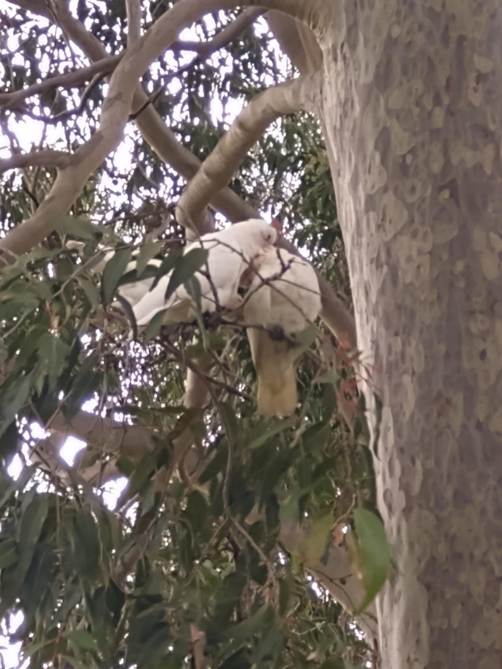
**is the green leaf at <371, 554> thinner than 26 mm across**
No

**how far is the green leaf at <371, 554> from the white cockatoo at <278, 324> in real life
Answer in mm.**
456 mm

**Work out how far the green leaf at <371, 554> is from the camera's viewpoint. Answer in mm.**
1435 mm

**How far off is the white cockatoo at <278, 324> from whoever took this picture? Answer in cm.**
177 cm

